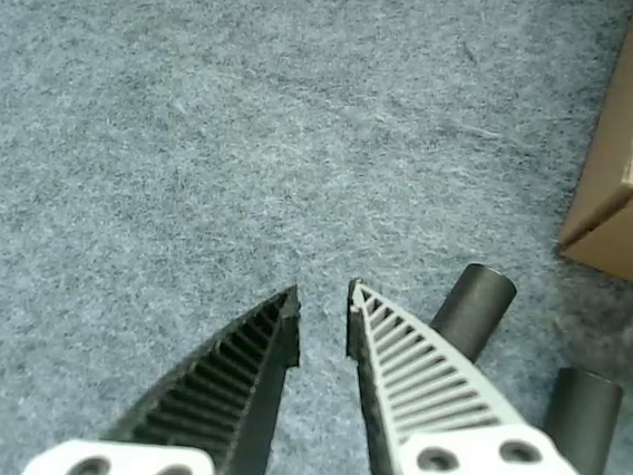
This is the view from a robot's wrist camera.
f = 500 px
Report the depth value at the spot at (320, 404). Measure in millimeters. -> 163 millimetres
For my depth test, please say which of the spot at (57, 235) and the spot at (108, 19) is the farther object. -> The spot at (108, 19)
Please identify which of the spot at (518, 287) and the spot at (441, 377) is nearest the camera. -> The spot at (441, 377)
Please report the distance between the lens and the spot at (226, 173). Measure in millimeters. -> 196 millimetres
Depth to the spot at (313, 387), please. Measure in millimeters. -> 165 millimetres
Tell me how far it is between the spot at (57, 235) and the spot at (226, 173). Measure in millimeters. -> 68 millimetres
